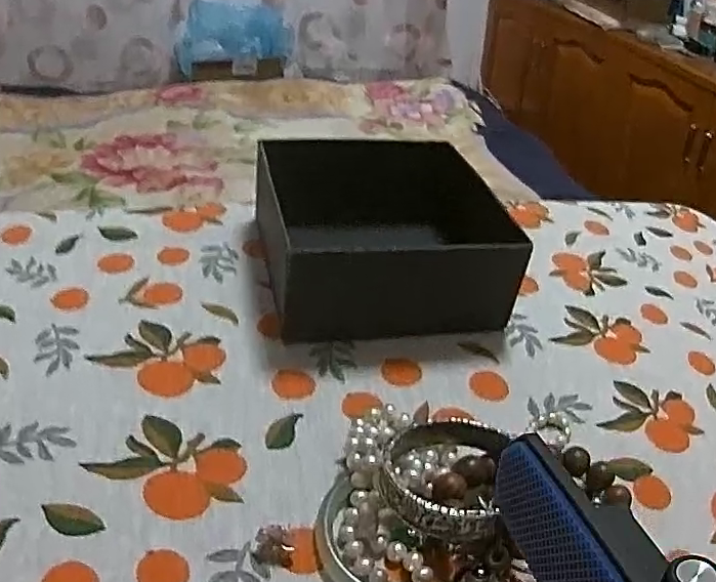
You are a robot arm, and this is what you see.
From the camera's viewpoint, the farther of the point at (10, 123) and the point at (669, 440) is the point at (10, 123).
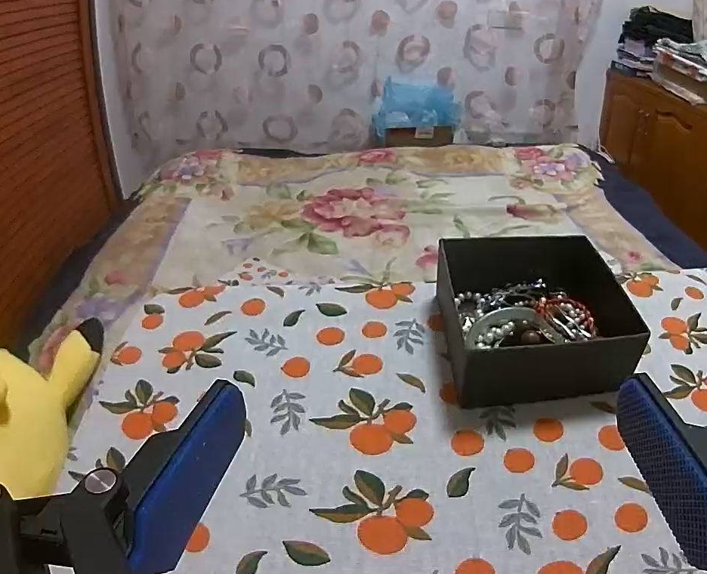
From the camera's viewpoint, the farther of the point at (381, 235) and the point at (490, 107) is the point at (490, 107).
